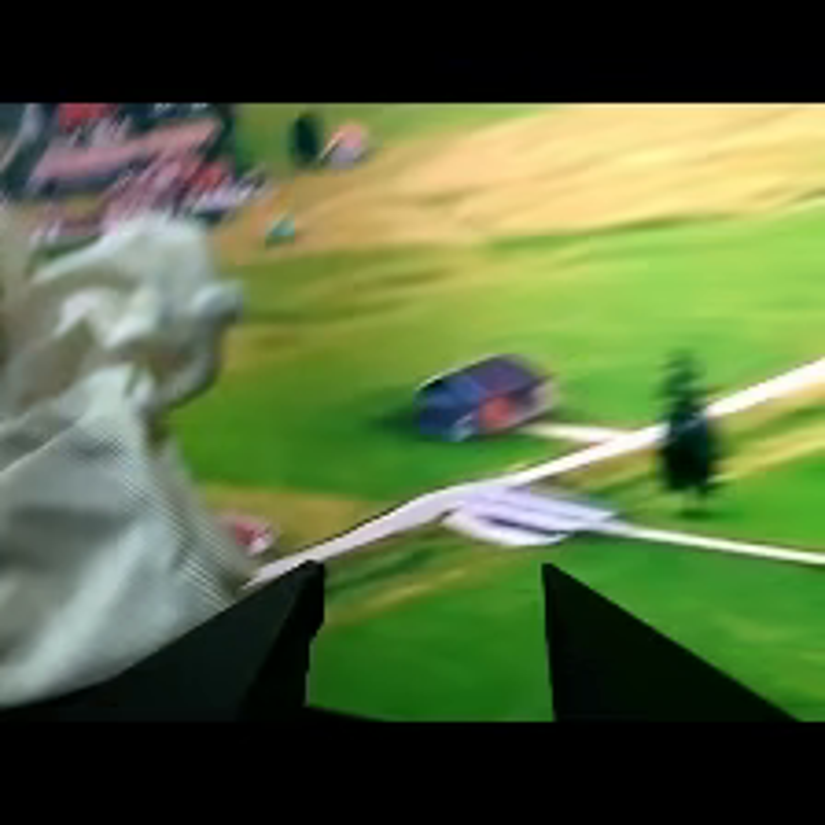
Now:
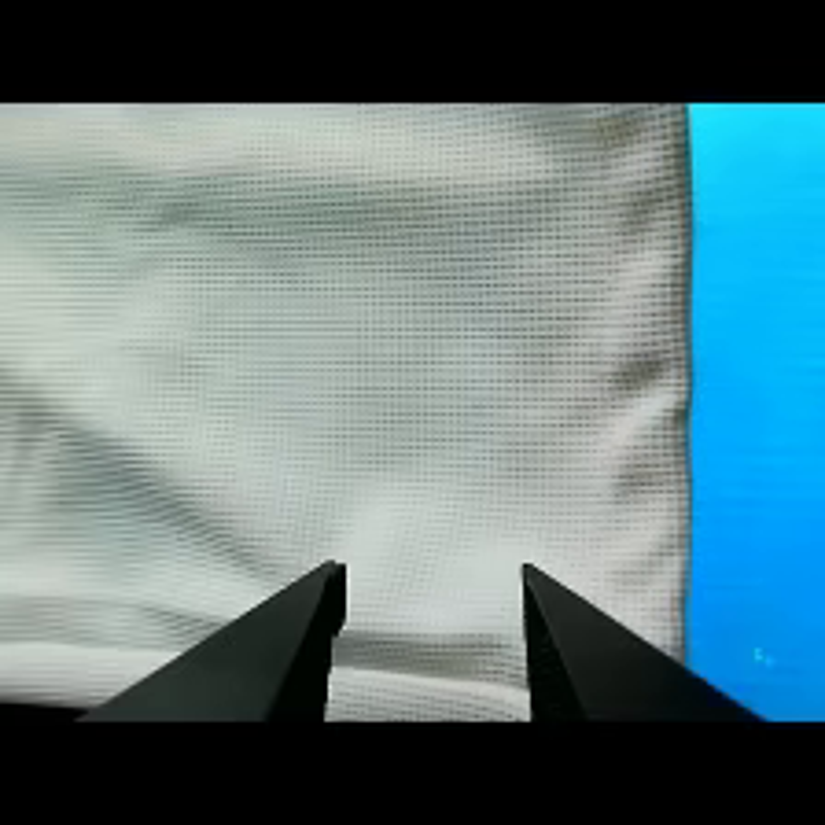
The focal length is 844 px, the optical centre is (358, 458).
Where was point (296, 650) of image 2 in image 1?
on the gripper
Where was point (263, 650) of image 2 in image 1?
on the gripper
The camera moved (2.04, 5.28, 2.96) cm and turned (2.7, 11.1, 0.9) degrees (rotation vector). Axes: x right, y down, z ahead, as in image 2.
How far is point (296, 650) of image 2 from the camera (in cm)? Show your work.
Same point in image 1: it moves with the camera, so can't triangulate
Depth ≈ 12.9 cm
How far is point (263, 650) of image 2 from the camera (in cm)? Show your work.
Same point in image 1: it moves with the camera, so can't triangulate
Depth ≈ 12.4 cm
